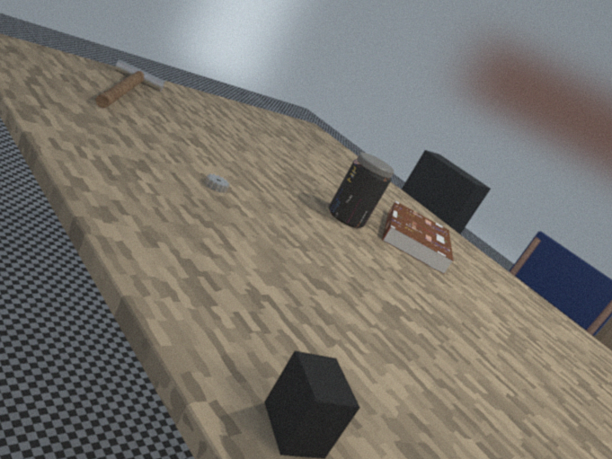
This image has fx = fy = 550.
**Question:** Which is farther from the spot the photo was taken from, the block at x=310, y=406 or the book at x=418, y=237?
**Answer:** The book

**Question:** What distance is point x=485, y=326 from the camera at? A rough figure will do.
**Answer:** Approximately 0.97 meters

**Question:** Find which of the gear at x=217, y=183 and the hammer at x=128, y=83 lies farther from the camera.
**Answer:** The hammer

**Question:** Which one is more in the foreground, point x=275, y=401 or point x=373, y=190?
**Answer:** Point x=275, y=401

